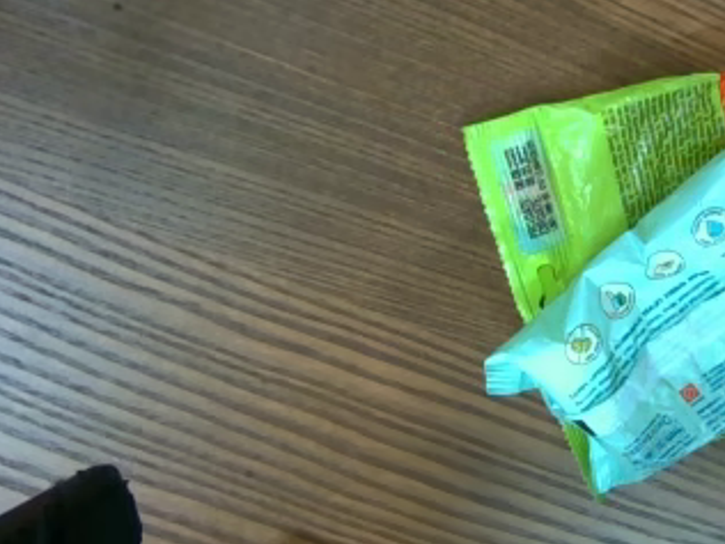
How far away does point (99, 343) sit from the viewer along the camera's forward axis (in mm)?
259

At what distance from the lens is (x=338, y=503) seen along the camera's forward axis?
0.909 feet

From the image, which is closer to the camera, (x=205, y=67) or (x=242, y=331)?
(x=205, y=67)

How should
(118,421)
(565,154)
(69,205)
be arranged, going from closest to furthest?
(565,154), (69,205), (118,421)

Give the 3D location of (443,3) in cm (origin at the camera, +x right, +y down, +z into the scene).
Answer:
(2.5, -8.2, 22.4)

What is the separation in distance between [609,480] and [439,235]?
0.346 feet

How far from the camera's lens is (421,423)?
26.7cm

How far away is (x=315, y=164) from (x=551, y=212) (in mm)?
76

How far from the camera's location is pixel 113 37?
9.06 inches

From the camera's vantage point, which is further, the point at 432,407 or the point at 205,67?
the point at 432,407

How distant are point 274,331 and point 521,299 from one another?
0.083 metres

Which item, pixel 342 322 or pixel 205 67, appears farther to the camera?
pixel 342 322

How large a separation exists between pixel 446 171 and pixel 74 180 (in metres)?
0.112

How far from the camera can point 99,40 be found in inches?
9.07

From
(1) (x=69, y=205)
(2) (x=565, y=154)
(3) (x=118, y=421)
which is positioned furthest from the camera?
(3) (x=118, y=421)

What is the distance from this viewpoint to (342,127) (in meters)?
0.236

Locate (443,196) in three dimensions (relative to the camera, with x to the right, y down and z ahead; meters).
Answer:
(0.027, -0.025, 0.242)

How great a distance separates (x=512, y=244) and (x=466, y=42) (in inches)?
2.58

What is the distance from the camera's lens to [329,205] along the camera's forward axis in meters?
0.244

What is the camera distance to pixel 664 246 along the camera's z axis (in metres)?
0.210

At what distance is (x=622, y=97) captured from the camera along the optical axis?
0.717 ft

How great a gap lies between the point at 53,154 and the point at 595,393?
0.581ft

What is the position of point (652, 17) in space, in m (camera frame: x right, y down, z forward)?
(0.092, -0.082, 0.222)
